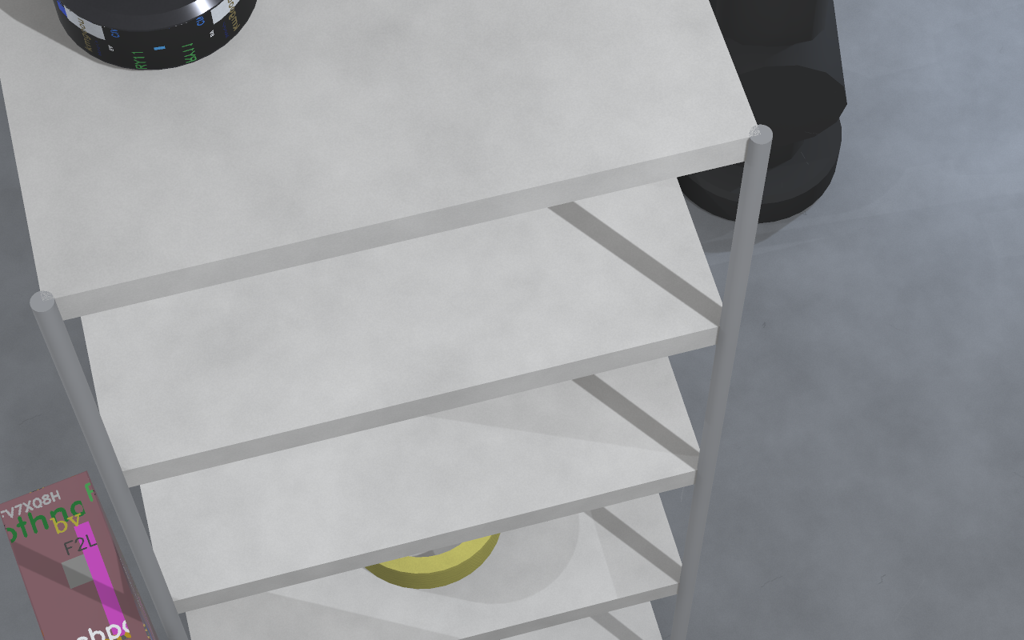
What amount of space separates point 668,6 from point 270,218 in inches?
7.44

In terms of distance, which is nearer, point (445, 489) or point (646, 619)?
point (445, 489)

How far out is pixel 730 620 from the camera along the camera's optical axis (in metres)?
1.450

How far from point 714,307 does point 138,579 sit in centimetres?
60.4

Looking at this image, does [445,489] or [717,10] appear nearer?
[445,489]

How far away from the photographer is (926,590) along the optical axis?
1.459 metres

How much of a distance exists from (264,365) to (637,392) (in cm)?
24.7

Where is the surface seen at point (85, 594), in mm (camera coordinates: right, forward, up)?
(-225, 1144, -144)

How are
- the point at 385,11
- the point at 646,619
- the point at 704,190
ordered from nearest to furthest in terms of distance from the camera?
the point at 385,11 → the point at 646,619 → the point at 704,190

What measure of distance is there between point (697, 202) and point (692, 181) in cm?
2.4

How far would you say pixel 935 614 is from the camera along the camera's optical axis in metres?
1.450

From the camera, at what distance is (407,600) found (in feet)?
4.176

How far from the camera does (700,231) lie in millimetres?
1597

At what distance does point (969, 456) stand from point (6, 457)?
0.670 metres

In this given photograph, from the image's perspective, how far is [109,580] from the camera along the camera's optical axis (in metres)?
1.148

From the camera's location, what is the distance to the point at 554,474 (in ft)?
3.736

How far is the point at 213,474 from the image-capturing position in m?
1.140

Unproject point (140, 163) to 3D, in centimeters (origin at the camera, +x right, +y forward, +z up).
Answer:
(-14.7, 86.1, 6.2)

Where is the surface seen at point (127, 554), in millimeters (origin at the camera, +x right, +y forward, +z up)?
(-262, 1477, -159)

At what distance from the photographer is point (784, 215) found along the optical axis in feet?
5.224

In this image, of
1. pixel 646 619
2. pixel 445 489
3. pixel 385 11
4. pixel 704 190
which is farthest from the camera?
pixel 704 190

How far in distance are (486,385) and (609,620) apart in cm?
47.8
